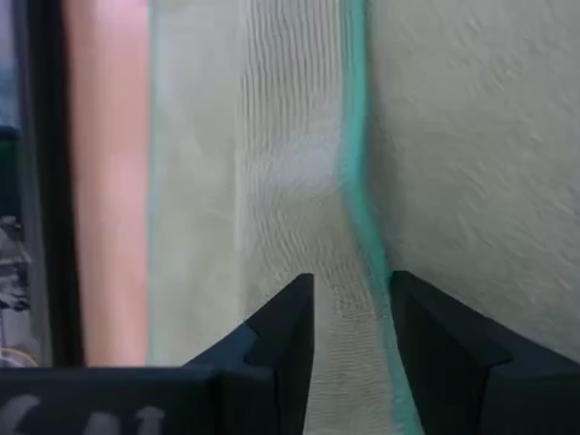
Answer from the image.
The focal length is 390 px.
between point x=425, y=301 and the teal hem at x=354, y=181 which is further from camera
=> the teal hem at x=354, y=181
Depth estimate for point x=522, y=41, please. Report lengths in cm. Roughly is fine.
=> ~9 cm
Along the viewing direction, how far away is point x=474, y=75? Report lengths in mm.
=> ~99 mm
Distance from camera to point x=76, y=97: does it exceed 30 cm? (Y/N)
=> N
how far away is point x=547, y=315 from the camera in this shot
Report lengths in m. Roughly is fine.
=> ~0.09 m
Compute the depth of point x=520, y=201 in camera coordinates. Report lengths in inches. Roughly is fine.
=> ~4 in
